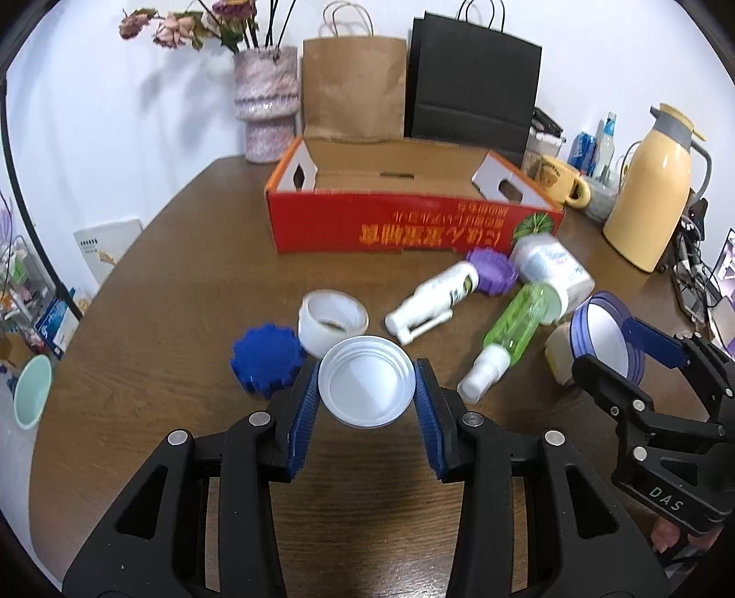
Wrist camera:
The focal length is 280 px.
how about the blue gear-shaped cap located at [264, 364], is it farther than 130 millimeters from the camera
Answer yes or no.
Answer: Yes
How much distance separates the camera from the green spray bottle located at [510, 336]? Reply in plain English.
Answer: The camera is 184 millimeters from the green spray bottle located at [510, 336].
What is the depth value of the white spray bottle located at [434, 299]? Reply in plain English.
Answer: I'd estimate 213 millimeters.
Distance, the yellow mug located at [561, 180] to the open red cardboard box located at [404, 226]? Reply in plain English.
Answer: Best guess: 432 millimeters.
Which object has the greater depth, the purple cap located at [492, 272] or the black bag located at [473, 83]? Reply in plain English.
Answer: Probably the black bag.
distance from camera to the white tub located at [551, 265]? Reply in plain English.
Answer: Maybe 229 millimeters.
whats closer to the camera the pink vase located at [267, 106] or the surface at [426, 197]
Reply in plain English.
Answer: The surface at [426, 197] sits closer.
